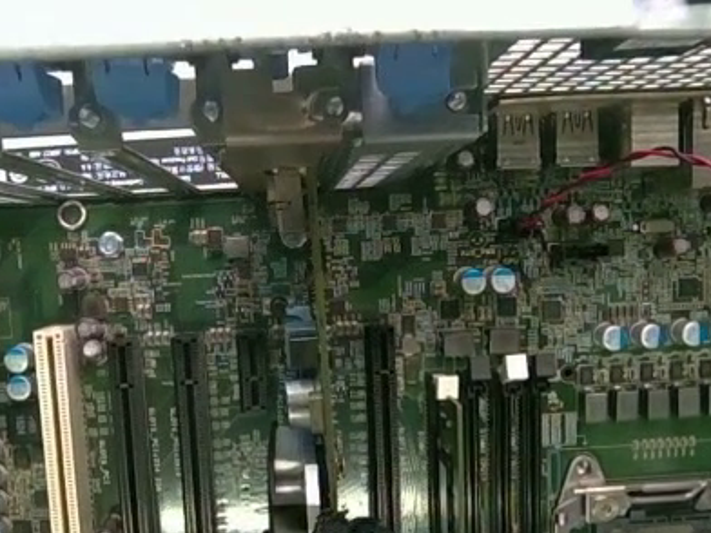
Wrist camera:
Point column 608, row 323 has a depth from the camera of 237 mm.
Along the camera's viewing axis, point column 659, row 387 is 239 mm out.
Going straight from point column 162, row 258 to point column 659, row 387 covers 168 mm.
Measured point to point, point column 608, row 323 and point column 586, row 272 are 18 mm apart.
Measured from the camera, point column 586, row 272 is 238 mm away.
In camera coordinates, point column 690, row 323 has a depth of 235 mm.
